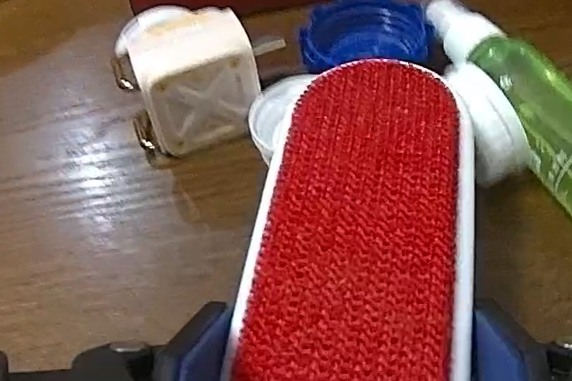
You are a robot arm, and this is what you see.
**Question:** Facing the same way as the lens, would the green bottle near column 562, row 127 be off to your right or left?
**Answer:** Right

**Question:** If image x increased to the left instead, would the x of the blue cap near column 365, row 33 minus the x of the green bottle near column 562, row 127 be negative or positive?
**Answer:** Positive

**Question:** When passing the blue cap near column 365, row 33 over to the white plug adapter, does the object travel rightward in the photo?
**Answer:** No

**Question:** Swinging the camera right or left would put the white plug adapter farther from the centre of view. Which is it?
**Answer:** Right

